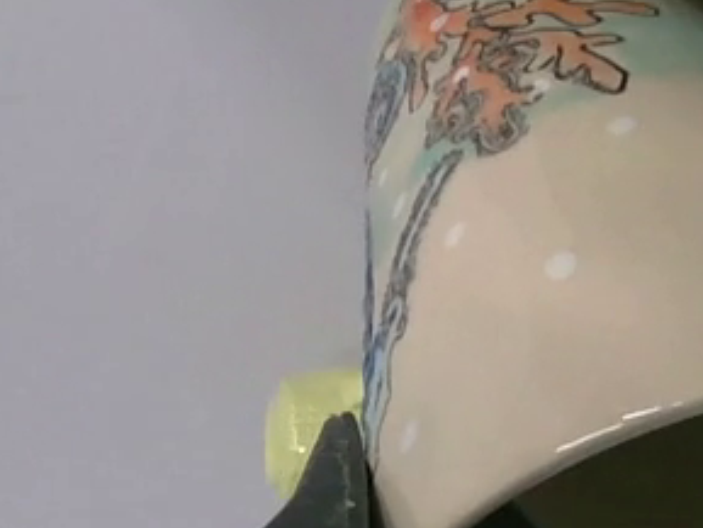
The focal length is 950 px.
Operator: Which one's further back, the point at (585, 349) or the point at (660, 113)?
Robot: The point at (660, 113)
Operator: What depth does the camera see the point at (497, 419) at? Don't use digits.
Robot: Ten centimetres
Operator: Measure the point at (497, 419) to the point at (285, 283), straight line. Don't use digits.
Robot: Forty-five centimetres
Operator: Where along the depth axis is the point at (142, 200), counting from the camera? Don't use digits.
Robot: Fifty-one centimetres
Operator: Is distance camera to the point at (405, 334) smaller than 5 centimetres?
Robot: No
